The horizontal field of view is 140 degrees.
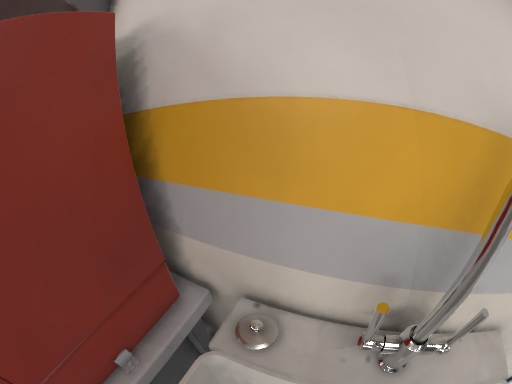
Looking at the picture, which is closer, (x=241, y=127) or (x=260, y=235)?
(x=241, y=127)

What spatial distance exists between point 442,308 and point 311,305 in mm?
199

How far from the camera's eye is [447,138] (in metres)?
0.12

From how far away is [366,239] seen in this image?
20.2 centimetres

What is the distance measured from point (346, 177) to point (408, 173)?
61 mm

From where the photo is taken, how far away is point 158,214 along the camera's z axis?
0.34 meters

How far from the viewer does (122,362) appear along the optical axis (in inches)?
8.04

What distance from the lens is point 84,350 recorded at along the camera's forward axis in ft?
0.50

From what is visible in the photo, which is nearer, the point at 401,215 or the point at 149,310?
the point at 401,215

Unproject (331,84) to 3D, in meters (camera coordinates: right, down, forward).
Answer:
(0.064, -0.091, 0.154)

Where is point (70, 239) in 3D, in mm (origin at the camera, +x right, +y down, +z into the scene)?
(-197, 51, 158)

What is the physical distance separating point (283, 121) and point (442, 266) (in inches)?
9.88

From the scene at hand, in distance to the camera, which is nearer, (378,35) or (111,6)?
(378,35)

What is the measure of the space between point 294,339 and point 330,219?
7.93 inches

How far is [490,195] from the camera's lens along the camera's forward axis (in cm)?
11.6

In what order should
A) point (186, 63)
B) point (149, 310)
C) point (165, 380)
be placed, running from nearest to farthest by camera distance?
point (186, 63) → point (149, 310) → point (165, 380)

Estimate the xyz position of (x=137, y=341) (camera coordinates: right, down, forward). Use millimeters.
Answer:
(-193, 244, 243)

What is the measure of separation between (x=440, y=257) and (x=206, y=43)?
35.1 centimetres

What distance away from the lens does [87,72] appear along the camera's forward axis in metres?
0.14

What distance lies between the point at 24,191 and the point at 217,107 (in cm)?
21.6

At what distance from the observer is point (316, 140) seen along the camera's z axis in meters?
0.18

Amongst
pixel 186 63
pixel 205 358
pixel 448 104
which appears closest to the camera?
pixel 448 104

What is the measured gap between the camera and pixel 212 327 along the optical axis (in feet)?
1.69
